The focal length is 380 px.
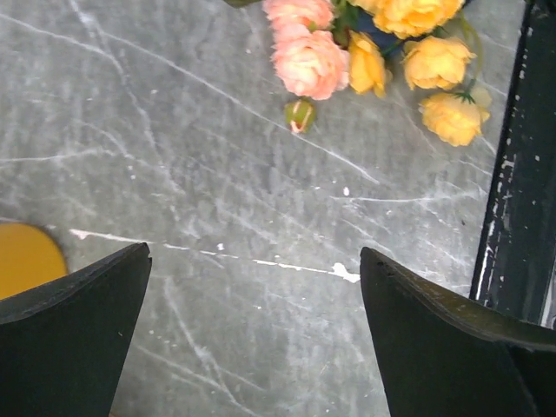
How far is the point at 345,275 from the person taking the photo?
0.385 metres

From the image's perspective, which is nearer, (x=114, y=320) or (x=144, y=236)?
(x=114, y=320)

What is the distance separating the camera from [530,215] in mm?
359

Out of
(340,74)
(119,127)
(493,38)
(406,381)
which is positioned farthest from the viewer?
(119,127)

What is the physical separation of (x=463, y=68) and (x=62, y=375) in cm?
33.6

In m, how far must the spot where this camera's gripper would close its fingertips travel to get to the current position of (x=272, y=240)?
0.242

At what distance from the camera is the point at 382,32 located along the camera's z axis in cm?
33.6

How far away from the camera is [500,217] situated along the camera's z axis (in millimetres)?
363

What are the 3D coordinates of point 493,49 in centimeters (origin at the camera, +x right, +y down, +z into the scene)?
(20.1, -14.8, 35.2)

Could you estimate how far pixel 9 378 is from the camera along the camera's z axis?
2.70 inches

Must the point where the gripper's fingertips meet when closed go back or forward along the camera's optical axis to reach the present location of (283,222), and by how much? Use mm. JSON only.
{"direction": "forward", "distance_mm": 239}

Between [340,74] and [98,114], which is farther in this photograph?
[98,114]

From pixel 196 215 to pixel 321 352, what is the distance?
196 millimetres

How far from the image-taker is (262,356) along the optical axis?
15.82 inches

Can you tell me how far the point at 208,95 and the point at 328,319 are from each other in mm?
263

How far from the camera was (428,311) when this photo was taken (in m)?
0.086

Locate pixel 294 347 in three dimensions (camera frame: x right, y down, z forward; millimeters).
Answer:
(18, 147, 397)

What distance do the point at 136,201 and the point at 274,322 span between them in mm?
198

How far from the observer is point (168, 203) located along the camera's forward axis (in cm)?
40.1

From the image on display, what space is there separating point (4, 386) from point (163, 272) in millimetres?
351

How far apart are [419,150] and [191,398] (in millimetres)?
360

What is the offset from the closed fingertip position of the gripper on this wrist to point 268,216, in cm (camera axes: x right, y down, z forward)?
(0.0, -1.0, 24.1)

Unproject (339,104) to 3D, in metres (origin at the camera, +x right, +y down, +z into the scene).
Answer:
(0.060, -0.102, 0.373)

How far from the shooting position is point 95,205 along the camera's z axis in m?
0.411

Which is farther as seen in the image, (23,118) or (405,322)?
(23,118)

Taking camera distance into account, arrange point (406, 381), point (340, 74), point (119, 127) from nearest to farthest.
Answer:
point (406, 381) → point (340, 74) → point (119, 127)

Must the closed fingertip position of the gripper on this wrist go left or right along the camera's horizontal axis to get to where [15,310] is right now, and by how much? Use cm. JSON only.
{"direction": "left", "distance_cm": 4.8}
